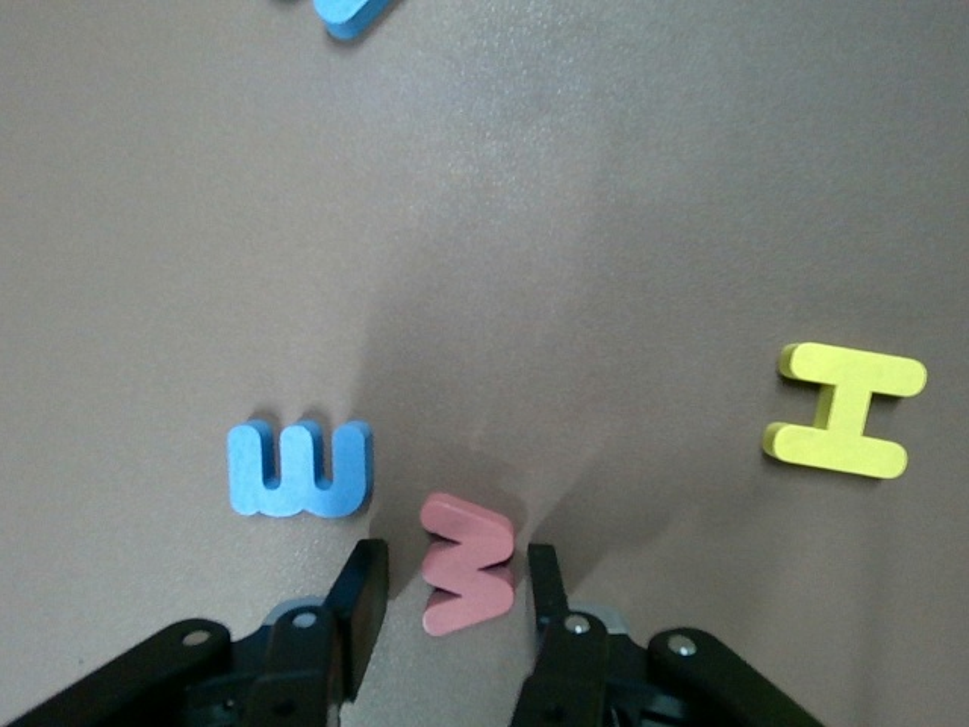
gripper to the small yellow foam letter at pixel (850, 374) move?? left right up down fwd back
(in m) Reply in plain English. Approximately 0.096 metres to the right, 0.063 metres up and 0.020 metres back.
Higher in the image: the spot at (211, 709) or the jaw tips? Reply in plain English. The jaw tips are higher in the image.
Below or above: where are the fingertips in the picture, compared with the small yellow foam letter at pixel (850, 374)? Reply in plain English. In the picture, the fingertips are below the small yellow foam letter at pixel (850, 374).
